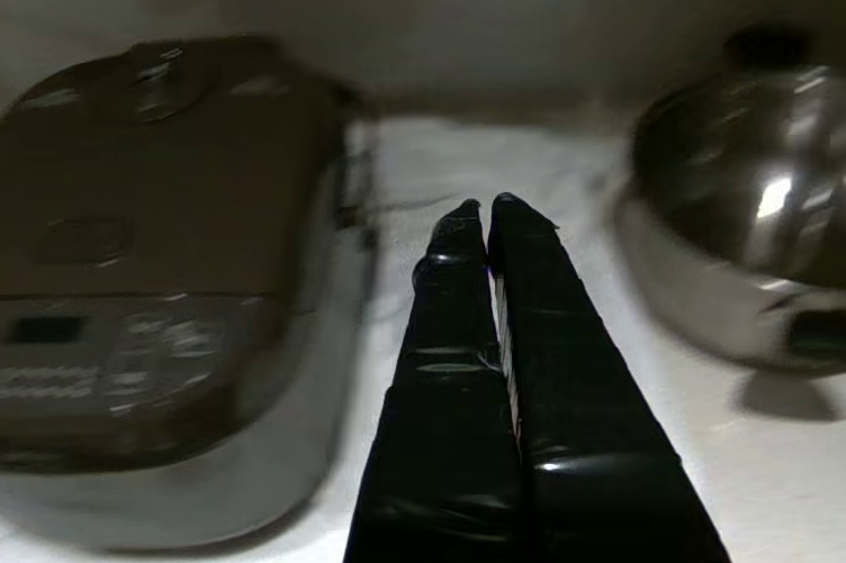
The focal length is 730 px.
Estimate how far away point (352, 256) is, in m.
0.521
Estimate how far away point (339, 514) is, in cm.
49.9
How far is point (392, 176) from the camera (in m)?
0.699
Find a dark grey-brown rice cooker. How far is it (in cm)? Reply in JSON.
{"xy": [111, 345], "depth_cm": 37.2}
